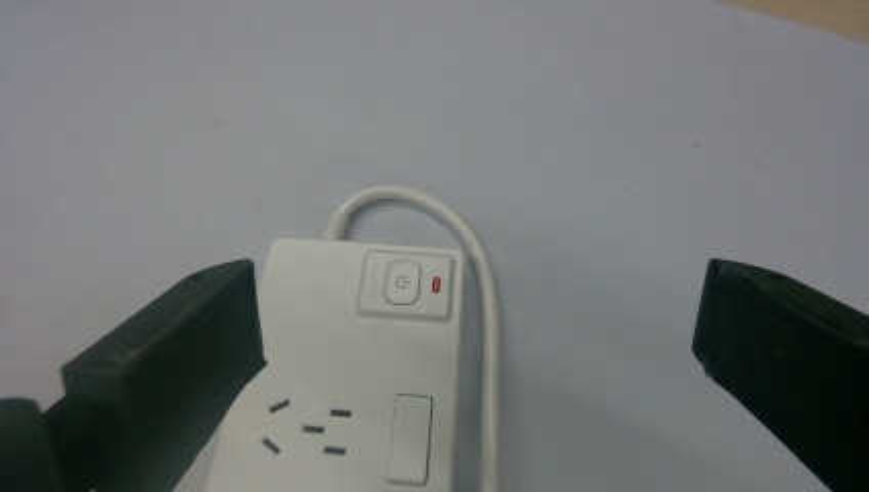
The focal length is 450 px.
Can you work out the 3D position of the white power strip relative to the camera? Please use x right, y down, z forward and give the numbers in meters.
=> [-0.034, 0.065, 0.161]
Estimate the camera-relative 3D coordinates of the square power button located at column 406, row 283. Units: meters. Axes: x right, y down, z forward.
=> [-0.011, 0.016, 0.181]
